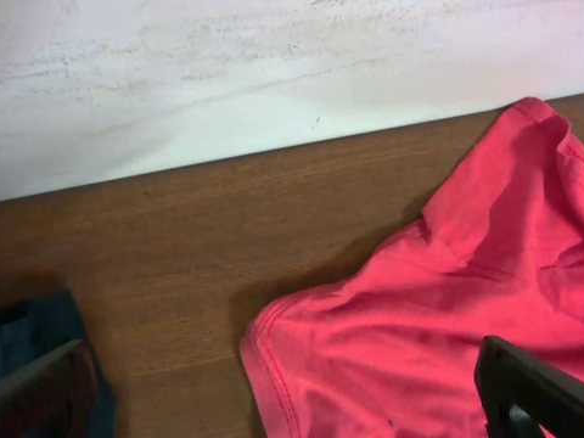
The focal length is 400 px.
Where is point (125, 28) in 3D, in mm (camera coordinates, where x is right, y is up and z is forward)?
(-74, 85, 175)

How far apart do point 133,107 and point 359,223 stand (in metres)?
0.176

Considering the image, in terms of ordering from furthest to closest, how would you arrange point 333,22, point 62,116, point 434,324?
1. point 434,324
2. point 62,116
3. point 333,22

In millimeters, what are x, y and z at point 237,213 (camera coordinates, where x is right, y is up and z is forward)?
(-42, 4, 304)

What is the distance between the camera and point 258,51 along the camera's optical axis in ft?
0.683

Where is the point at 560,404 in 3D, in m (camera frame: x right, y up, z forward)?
(0.046, -0.032, 0.067)

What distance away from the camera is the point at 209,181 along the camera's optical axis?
311mm

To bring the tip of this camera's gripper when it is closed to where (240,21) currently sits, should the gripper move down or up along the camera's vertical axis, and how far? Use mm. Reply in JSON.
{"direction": "up", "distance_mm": 127}

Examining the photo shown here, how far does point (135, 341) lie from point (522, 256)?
0.284 m

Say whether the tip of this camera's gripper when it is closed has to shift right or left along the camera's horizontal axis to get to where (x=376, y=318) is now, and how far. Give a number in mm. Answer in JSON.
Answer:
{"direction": "right", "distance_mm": 60}

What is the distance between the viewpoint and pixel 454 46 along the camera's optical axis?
0.241 m

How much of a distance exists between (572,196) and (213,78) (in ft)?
0.894

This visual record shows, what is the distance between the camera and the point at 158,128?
0.844 ft

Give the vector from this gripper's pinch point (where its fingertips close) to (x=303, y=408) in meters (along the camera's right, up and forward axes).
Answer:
(0.009, -0.092, 0.167)

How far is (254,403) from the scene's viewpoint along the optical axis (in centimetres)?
26.9

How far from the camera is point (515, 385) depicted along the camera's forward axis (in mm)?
80

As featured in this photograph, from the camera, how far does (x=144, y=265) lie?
0.959ft

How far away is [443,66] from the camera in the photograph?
0.848ft

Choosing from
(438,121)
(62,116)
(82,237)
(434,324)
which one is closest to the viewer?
(62,116)

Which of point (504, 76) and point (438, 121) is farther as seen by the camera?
point (438, 121)

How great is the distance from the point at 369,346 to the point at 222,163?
0.177 metres

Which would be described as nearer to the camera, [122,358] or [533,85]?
[122,358]

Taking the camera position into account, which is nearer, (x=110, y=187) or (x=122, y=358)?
(x=122, y=358)

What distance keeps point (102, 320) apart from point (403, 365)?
214 millimetres

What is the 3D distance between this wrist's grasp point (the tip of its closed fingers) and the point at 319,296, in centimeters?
18.0

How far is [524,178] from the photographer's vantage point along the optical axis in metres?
0.309

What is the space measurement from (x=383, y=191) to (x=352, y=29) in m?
0.136
